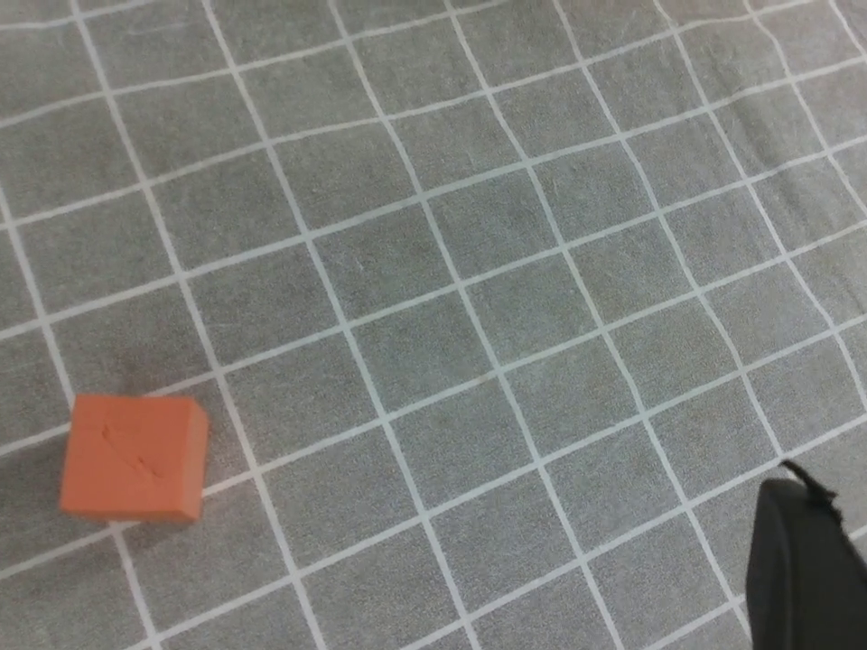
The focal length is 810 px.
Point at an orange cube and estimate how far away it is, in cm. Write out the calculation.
Pixel: (134, 458)
Edge pixels: (133, 520), (137, 396)
Size in the image = sqrt((137 - 133)**2 + (520 - 396)**2) = 124 px
Physical size ~ 3.8 cm
Distance = focal length * physical size / size in the image = 810 * 3.8 / 124 = 24.8 cm
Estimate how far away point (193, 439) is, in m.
0.268
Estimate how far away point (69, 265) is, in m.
0.298
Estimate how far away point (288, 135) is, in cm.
32.8
